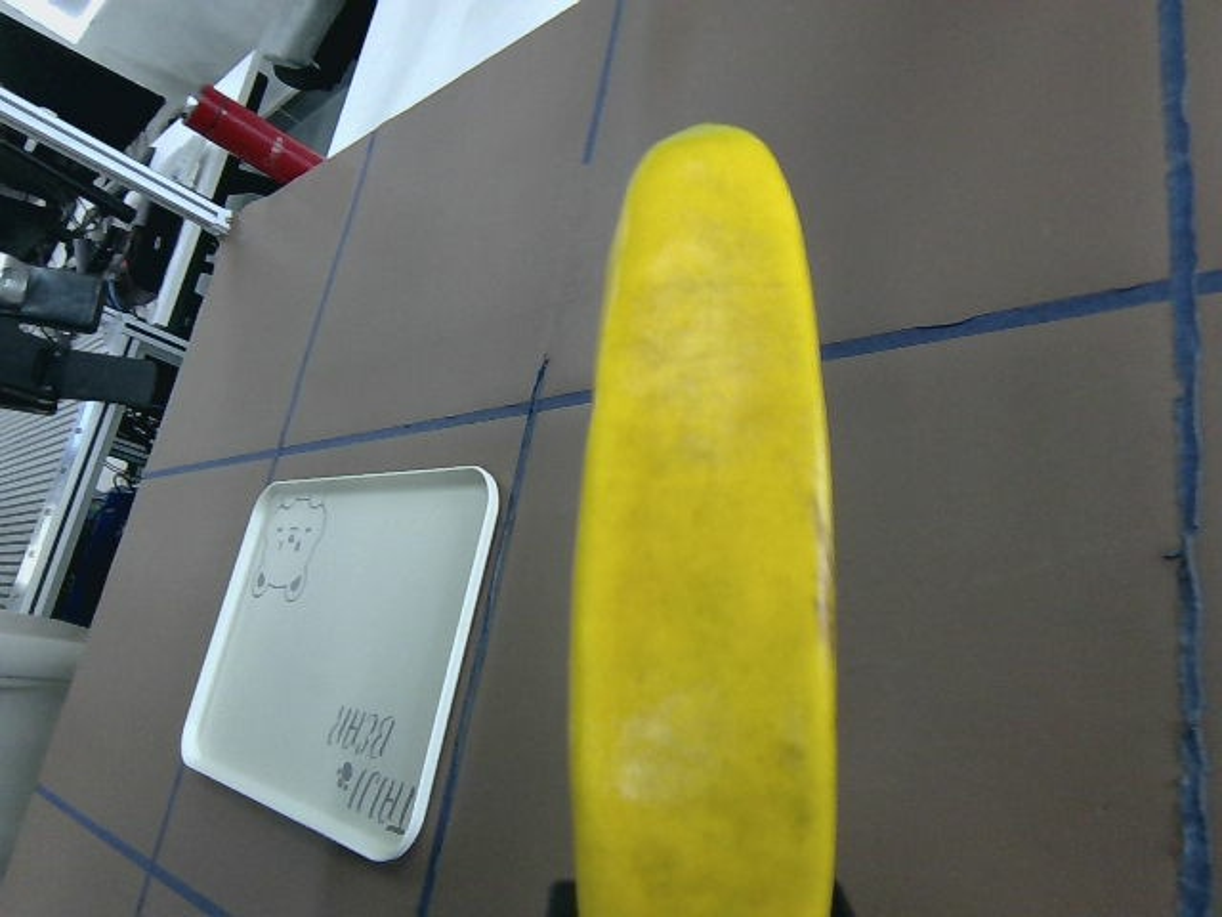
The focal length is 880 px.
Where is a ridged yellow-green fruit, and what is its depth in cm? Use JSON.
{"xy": [701, 591], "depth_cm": 11.6}
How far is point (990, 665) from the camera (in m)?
0.357
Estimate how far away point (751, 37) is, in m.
0.605
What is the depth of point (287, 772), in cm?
68.8
